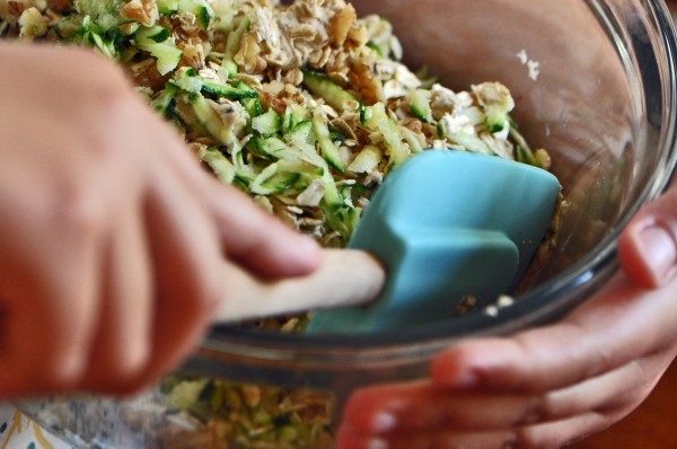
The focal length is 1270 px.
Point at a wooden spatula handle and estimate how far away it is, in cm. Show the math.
Position in the image: (304, 290)
Edges: (220, 306), (385, 274)
Span in pixels = sqrt((385 - 220)^2 + (306 - 274)^2) = 168 px
Real span: about 5.4 cm
Depth = focal length * real span / span in pixels = 1270 * 5.4 / 168 = 40.8 cm
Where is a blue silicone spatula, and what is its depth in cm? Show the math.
Position in the image: (420, 248)
Edges: (220, 319), (559, 184)
Span in pixels = sqrt((559 - 220)^2 + (319 - 184)^2) = 365 px
Real span: about 13.7 cm
Depth = focal length * real span / span in pixels = 1270 * 13.7 / 365 = 47.7 cm
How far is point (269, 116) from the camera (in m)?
0.558
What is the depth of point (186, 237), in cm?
34.7
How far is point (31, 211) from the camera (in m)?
0.326
